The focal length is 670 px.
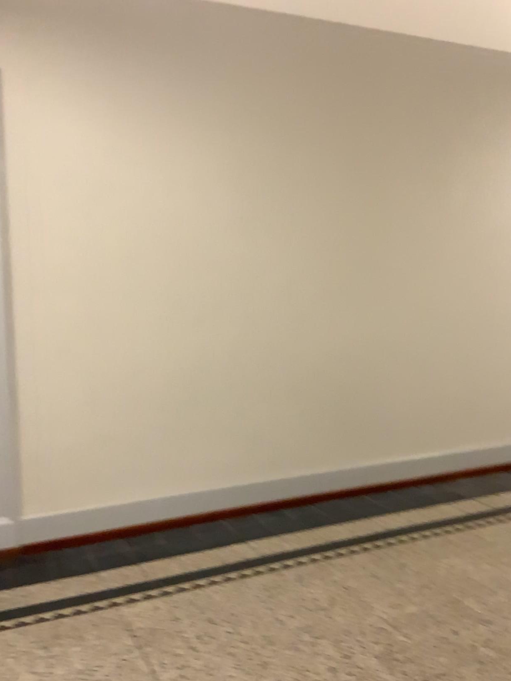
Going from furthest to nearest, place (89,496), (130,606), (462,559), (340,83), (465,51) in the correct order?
(465,51), (340,83), (89,496), (462,559), (130,606)

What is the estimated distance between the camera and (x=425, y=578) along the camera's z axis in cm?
324

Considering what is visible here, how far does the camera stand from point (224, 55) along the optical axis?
3.87 metres

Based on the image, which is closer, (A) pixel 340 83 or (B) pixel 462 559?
(B) pixel 462 559

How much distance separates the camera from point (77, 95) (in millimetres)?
3529

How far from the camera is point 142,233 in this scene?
375 centimetres

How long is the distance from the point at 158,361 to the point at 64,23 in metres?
1.86

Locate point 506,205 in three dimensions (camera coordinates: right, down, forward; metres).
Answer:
(1.83, -0.99, 4.88)

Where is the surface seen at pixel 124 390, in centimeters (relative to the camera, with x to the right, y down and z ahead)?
(-74, 28, 378)

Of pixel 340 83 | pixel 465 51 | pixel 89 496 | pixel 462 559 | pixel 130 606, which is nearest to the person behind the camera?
pixel 130 606

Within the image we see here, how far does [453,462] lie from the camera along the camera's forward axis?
4.83 metres

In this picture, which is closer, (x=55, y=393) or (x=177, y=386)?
(x=55, y=393)

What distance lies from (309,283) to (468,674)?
2.42 metres

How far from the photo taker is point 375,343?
449 cm

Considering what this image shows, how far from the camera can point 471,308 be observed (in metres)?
4.84

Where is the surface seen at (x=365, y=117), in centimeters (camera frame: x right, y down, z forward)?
(71, -144, 431)

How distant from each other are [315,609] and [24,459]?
67.5 inches

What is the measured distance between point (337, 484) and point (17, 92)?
2.98 metres

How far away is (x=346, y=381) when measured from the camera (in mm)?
4419

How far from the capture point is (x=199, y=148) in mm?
3852

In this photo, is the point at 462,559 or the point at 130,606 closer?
the point at 130,606

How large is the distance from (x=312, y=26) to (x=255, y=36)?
0.40m

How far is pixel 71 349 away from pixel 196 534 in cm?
125
